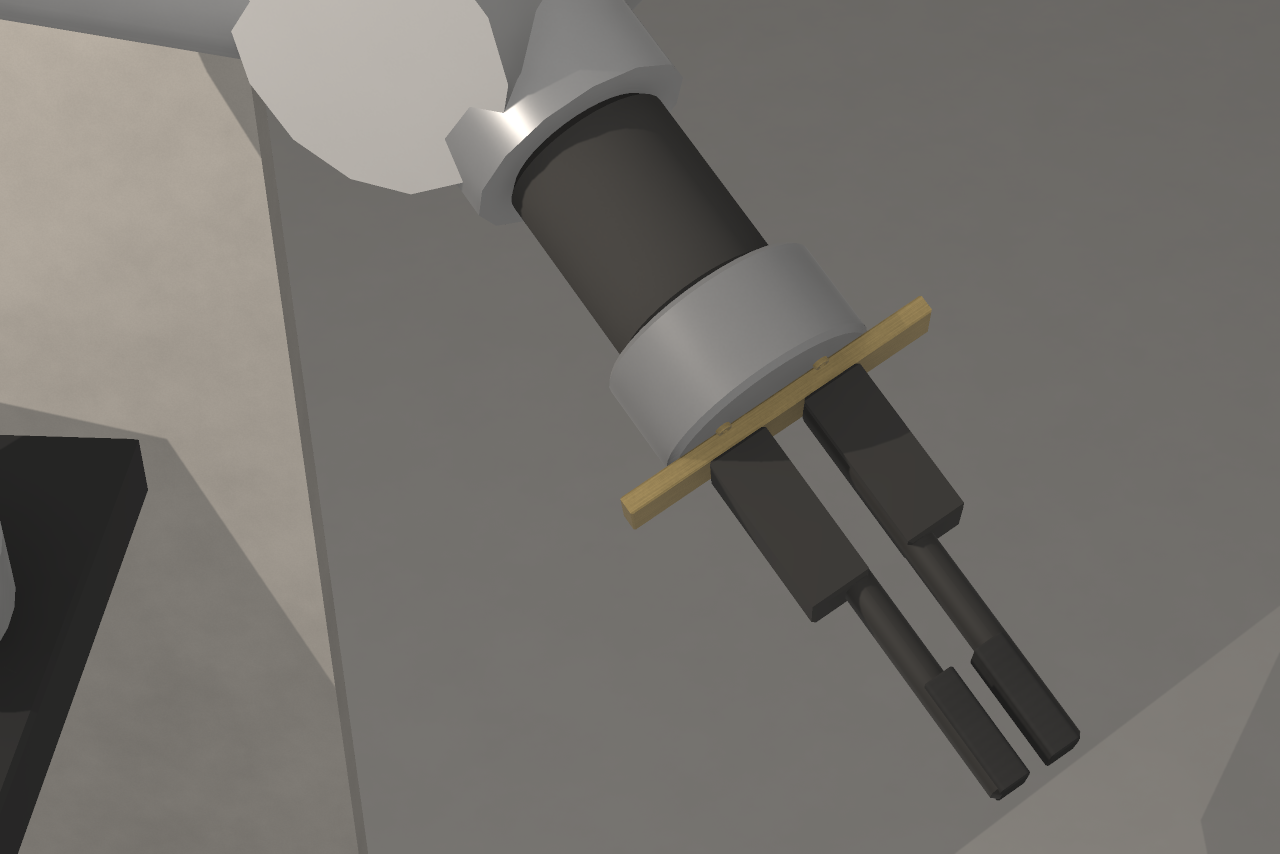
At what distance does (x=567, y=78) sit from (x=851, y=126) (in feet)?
6.791

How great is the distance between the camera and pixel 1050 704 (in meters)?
0.760

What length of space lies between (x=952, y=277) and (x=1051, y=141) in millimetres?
264

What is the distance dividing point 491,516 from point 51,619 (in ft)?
4.444

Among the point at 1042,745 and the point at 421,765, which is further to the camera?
the point at 421,765

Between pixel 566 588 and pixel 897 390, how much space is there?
391 millimetres

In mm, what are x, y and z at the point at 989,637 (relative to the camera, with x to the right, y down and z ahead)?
(98, 59, 768)

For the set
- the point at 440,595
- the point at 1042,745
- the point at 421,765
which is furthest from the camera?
the point at 440,595

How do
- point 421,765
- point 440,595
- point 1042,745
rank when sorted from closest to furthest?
point 1042,745 → point 421,765 → point 440,595

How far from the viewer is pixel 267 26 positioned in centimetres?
81.5

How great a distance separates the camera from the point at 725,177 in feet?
9.075

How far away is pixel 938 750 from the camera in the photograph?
6.972 ft

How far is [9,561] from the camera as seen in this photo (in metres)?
1.018

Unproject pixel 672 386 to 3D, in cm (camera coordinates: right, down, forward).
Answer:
(0.9, -1.1, 77.2)

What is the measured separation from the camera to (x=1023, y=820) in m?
2.065

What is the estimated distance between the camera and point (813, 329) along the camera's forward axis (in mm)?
770

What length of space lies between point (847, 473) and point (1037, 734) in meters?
0.092

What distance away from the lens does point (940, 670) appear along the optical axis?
2.517ft

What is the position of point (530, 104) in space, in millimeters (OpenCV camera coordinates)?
(-31, -93, 788)

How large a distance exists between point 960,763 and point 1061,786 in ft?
0.259

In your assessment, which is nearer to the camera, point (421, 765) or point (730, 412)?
point (730, 412)

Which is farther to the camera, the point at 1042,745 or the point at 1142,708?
the point at 1142,708

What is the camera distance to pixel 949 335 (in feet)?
8.351
